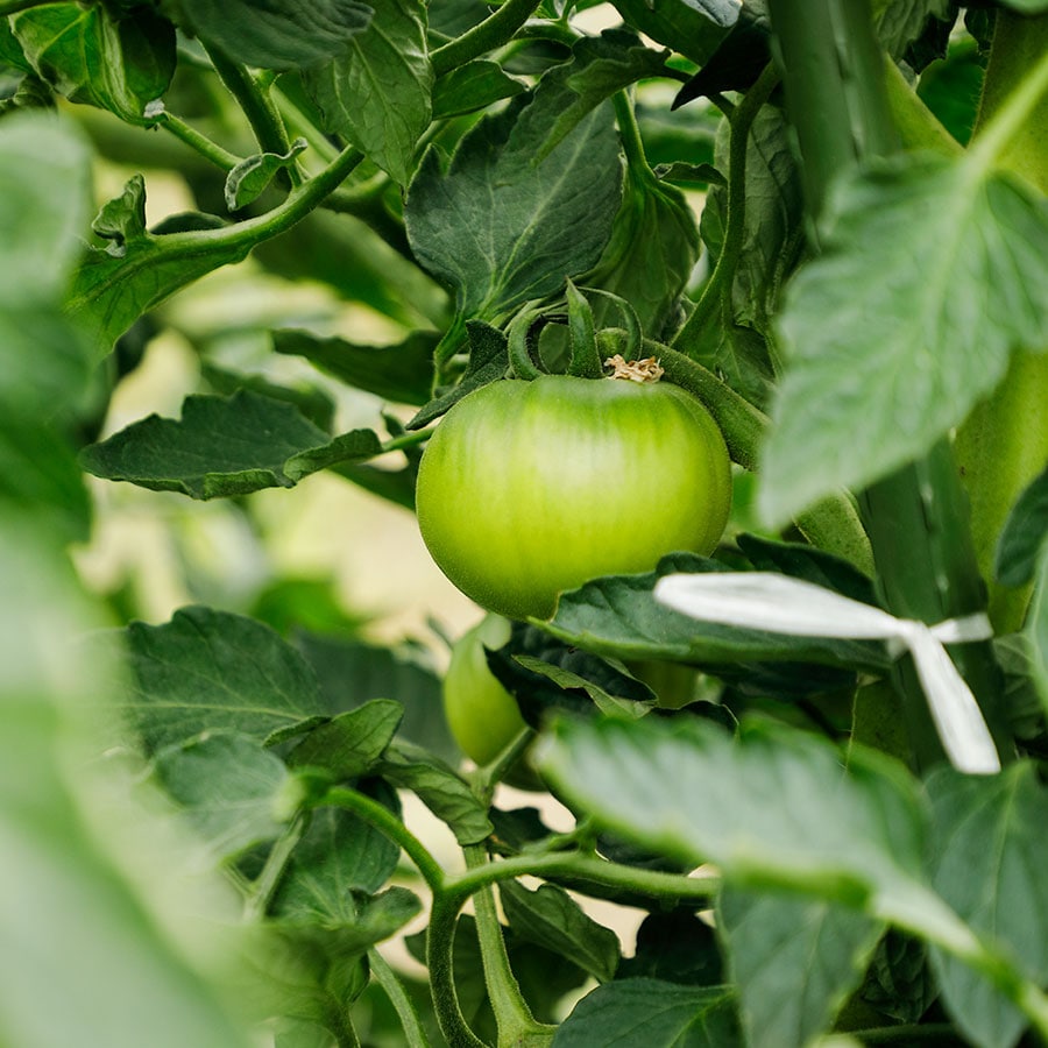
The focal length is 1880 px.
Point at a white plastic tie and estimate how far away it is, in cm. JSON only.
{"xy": [850, 623], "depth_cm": 36.9}
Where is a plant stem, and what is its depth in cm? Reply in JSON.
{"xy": [734, 217], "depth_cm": 45.4}
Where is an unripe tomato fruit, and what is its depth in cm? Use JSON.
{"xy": [567, 487], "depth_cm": 43.0}
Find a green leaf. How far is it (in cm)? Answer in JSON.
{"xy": [749, 805], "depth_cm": 31.0}
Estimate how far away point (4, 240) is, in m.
0.294
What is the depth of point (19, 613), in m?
0.264
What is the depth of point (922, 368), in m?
0.328
